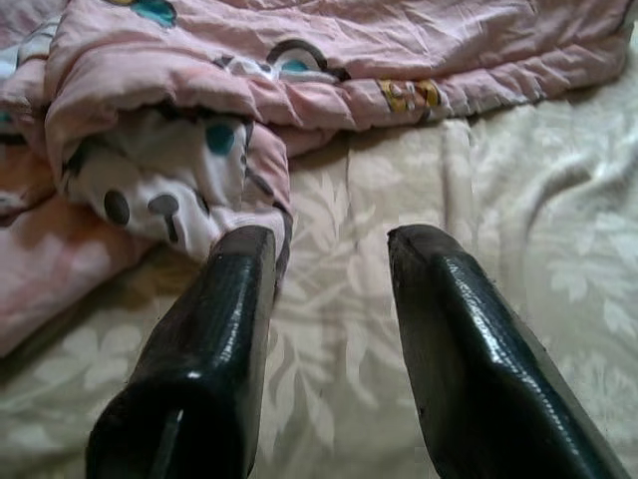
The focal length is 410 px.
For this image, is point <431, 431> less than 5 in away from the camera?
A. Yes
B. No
A.
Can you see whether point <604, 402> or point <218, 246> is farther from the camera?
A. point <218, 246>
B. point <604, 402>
B.
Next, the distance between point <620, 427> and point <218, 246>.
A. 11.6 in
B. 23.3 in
A.
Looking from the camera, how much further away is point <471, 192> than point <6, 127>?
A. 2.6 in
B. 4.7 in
A.
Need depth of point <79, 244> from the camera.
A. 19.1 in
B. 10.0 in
B.
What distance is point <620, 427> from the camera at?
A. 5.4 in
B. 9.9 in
B.
